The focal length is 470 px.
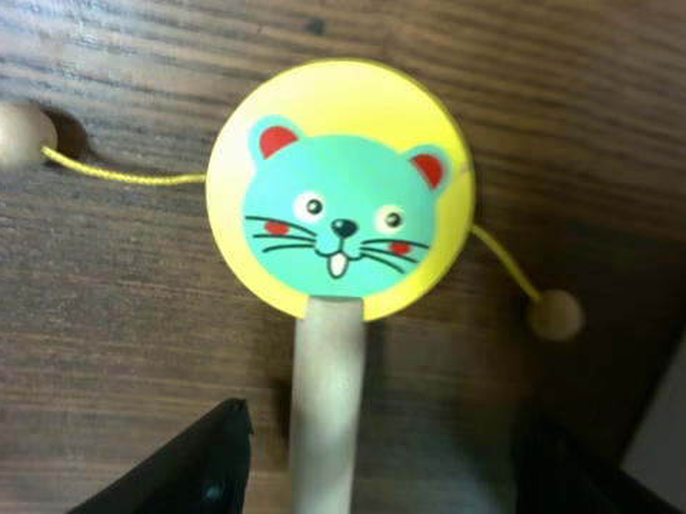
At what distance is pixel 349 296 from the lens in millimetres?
94

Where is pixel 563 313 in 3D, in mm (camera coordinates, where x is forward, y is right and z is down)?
(100, 50, 13)

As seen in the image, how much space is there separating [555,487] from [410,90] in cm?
7.2

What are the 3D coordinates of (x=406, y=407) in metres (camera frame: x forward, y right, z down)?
(0.116, 0.016, 0.038)

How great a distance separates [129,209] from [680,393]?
13.6 centimetres

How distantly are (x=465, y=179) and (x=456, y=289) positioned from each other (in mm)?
28

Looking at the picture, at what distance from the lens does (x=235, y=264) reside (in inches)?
3.61

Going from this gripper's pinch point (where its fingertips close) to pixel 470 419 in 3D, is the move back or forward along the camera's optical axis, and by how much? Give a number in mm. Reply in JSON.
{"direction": "forward", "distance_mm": 23}

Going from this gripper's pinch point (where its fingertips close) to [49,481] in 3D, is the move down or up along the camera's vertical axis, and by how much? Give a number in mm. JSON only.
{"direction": "down", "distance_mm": 21}

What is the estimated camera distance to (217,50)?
3.42 inches

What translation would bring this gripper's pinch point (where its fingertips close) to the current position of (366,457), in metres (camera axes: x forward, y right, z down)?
(0.026, -0.001, 0.019)

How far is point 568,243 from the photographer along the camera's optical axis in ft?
0.34

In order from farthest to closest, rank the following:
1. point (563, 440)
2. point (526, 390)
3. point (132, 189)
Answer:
point (526, 390), point (132, 189), point (563, 440)

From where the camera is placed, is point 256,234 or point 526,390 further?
point 526,390

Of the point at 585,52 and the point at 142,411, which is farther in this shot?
the point at 142,411

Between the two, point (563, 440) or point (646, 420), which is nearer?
point (563, 440)

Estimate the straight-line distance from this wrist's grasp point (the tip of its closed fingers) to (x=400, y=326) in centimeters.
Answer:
2.3

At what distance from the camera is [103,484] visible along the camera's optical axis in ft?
0.39

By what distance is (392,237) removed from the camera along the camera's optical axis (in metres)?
0.09

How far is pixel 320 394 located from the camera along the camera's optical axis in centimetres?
9.7

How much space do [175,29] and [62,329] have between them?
2.62 inches

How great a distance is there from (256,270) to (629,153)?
8.3cm

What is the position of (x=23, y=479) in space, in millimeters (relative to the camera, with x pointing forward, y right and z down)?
(118, -76, 53)

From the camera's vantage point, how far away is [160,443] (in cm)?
11.6

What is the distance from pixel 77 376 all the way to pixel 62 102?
0.06 meters

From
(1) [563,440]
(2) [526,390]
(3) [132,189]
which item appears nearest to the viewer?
(1) [563,440]

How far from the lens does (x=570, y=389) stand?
0.12m
